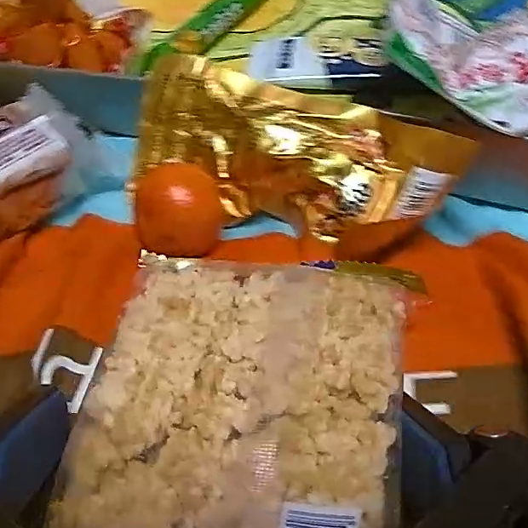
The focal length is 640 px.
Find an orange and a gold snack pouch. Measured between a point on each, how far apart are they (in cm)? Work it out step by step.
Orange: at (180, 216), depth ≈ 21.4 cm
Gold snack pouch: at (350, 174), depth ≈ 21.2 cm
Difference across the image ≈ 5.9 cm
Depth difference = 21.4 − 21.2 = 0.2 cm
Straight-line distance = √(difference across the image² + depth difference²) = √(5.9² + 0.2²) = 5.9 cm
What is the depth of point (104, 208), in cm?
24.2
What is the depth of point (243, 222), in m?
0.233
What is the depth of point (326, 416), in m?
0.116
